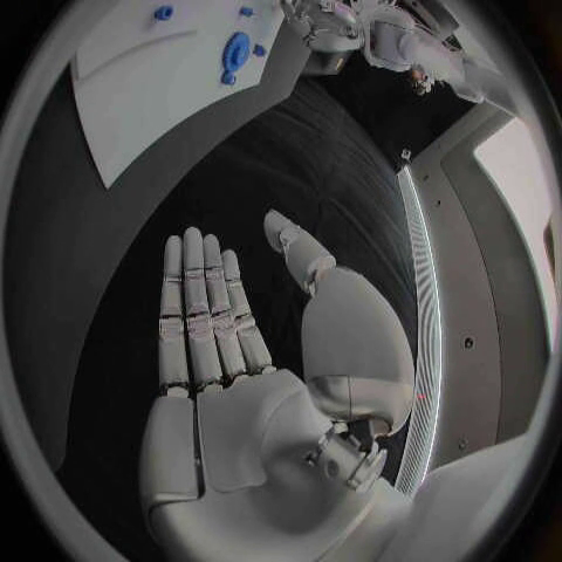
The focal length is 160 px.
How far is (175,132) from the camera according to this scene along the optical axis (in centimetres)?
17.2
